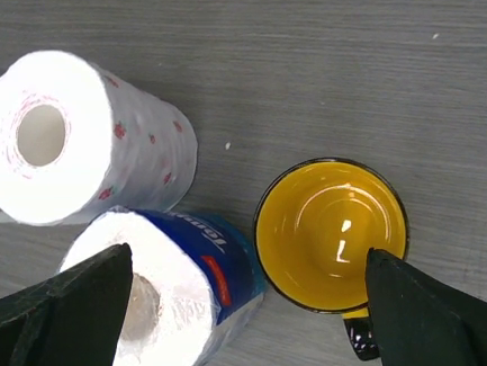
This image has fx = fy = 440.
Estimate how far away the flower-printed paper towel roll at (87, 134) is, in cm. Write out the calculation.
True span ≈ 9.5 cm
Endpoints: (87, 62), (87, 221)
Span in pixels = 221 − 62 = 159 px
Distance = focal length × true span ÷ span in pixels = 440 × 9.5 ÷ 159 = 26.3 cm
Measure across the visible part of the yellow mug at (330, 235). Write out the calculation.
True span ≈ 8.7 cm
Endpoints: (310, 310), (351, 160)
Span in pixels = √((351 − 310)² + (310 − 160)²) = 156 px
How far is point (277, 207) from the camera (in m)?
0.271
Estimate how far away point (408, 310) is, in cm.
10.9
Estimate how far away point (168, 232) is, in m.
0.252
